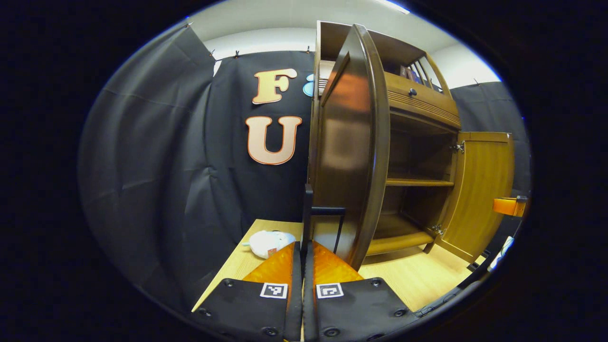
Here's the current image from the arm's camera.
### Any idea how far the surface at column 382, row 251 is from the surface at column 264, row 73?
about 129.9 centimetres

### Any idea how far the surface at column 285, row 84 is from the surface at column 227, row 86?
about 41.9 centimetres

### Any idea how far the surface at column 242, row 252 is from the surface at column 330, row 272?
about 59.9 centimetres

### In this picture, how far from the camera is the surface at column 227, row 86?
about 79.9 centimetres

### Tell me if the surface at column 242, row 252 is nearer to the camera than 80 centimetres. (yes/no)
yes

